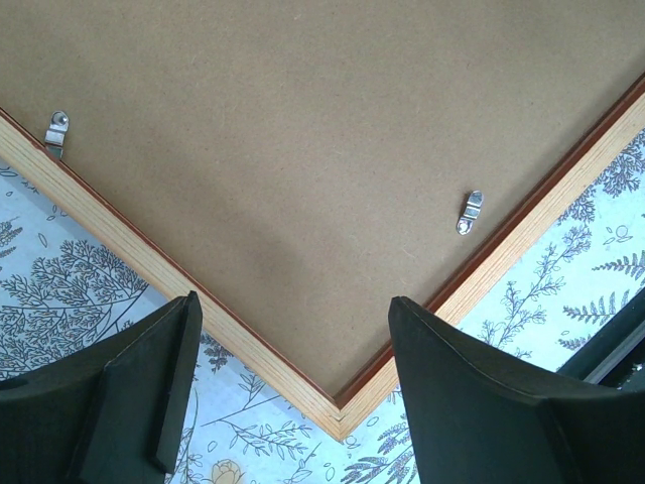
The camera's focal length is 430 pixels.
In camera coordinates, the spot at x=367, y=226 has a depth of 8.8 in.
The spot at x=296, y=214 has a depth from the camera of 8.6 in.
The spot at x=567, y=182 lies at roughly 9.3 in from the camera.
